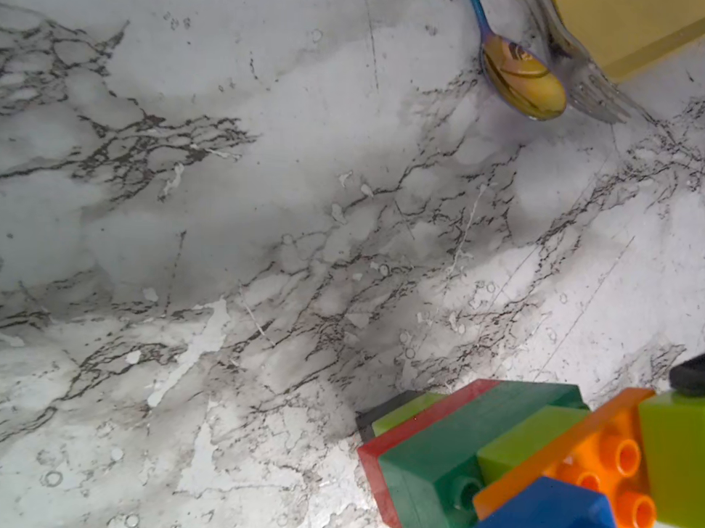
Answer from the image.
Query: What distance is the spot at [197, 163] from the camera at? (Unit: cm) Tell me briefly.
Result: It's roughly 20.7 cm from the lens.
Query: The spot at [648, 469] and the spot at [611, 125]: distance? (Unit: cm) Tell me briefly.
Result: About 24.4 cm.
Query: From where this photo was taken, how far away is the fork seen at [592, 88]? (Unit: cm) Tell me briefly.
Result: Roughly 28.1 cm.
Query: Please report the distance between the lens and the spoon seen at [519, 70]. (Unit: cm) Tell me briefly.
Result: 25.9 cm from the camera.
